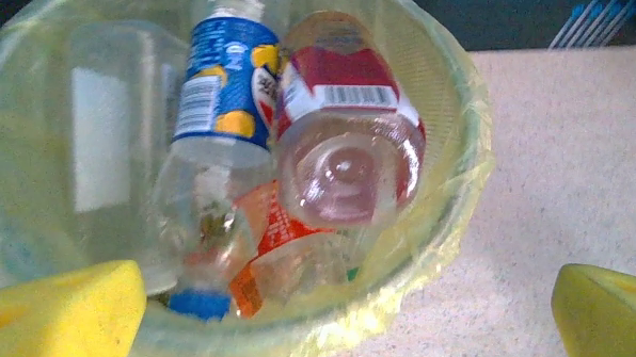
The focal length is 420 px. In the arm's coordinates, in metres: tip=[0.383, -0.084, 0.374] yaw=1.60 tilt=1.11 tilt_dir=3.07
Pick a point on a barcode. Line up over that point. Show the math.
Barcode: pixel (350, 95)
Where the gripper would land: (307, 346)
Offset right in the picture ≈ 0.009 m
Offset up in the picture ≈ 0.090 m
Picture right, in the arm's axes = (cos(yaw), sin(yaw)) = (cos(1.60), sin(1.60)) = (-0.029, 1.000)
Picture up, in the arm's axes = (-sin(yaw), cos(yaw)) = (-1.000, -0.029)
Move = offset right · picture right + offset up · picture up = 0.009 · (-0.029, 1.000) + 0.090 · (-1.000, -0.029) = (-0.090, 0.006) m
Target = tip + move = (0.383, -0.084) + (-0.090, 0.006) = (0.293, -0.078) m
Distance to move = √((-0.090)² + 0.006²) = 0.090 m
Lined up before moving (within 0.02 m)? 0.090 ≥ 0.02, so no
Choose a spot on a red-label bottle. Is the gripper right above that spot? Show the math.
Red-label bottle: pixel (352, 169)
Where the gripper would land: (307, 346)
Offset right in the picture ≈ 0.013 m
Offset up in the picture ≈ 0.068 m
Picture right, in the arm's axes = (cos(yaw), sin(yaw)) = (cos(1.60), sin(1.60)) = (-0.029, 1.000)
Picture up, in the arm's axes = (-sin(yaw), cos(yaw)) = (-1.000, -0.029)
Move = offset right · picture right + offset up · picture up = 0.013 · (-0.029, 1.000) + 0.068 · (-1.000, -0.029) = (-0.068, 0.011) m
Target = tip + move = (0.383, -0.084) + (-0.068, 0.011) = (0.315, -0.073) m
Distance to move = √((-0.068)² + 0.011²) = 0.069 m
Lined up (within 0.02 m)? 0.069 ≥ 0.02, so no
